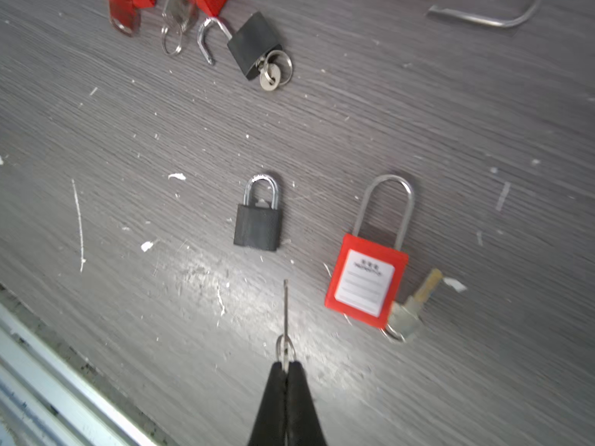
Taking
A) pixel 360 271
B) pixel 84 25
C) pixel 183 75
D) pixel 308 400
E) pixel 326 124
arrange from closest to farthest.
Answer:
pixel 308 400 → pixel 360 271 → pixel 326 124 → pixel 183 75 → pixel 84 25

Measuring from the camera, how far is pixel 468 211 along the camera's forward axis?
166 mm

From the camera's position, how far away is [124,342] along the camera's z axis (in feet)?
0.70

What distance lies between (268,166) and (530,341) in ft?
0.64

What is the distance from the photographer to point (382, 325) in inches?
6.11

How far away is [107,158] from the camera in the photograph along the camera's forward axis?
0.22 m

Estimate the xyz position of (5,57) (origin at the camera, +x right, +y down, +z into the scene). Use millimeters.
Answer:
(-290, -155, 245)

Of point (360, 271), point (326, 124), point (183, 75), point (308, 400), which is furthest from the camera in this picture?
point (183, 75)

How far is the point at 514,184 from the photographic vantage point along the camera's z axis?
0.530ft

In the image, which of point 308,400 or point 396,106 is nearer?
point 308,400

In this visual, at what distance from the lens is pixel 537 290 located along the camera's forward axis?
158 millimetres

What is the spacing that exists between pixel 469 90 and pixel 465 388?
174mm

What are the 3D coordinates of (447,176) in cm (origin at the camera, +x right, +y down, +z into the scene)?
(9.5, -2.8, 16.9)

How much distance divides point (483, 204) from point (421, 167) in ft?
0.14

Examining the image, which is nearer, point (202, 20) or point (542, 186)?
point (542, 186)

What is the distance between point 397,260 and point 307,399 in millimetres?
102

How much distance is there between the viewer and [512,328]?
0.16m

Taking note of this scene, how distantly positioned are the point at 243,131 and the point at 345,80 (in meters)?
0.08

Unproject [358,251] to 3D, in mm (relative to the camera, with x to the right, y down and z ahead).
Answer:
(36, 16, 158)

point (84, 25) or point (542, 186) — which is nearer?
point (542, 186)

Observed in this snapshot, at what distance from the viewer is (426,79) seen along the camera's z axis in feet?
0.56

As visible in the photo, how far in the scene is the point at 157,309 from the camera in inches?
8.18

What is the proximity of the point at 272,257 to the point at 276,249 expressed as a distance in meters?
0.01
